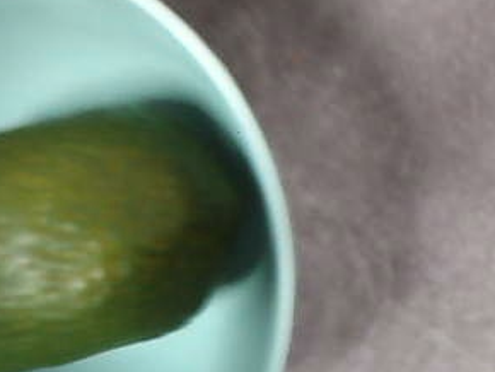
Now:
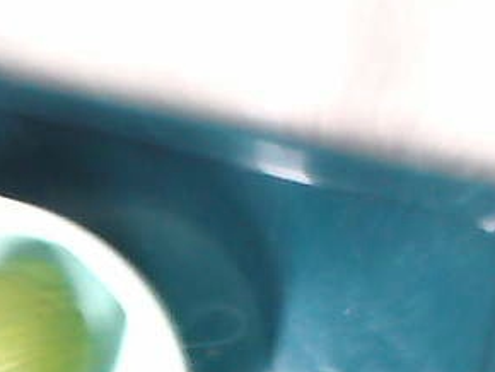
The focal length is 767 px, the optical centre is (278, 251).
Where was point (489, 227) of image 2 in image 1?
out of view
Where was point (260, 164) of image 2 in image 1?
out of view
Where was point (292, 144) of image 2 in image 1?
out of view
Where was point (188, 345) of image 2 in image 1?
out of view
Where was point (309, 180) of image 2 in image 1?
out of view
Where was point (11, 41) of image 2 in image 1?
out of view
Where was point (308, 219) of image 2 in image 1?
out of view
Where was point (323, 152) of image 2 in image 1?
out of view
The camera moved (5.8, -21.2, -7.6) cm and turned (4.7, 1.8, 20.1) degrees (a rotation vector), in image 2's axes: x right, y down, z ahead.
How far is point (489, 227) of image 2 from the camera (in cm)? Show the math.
In image 1: out of view, so can't triangulate
Depth by eye: about 22.3 cm
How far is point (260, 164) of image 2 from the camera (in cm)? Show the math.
In image 1: out of view, so can't triangulate
Depth by eye: about 23.0 cm
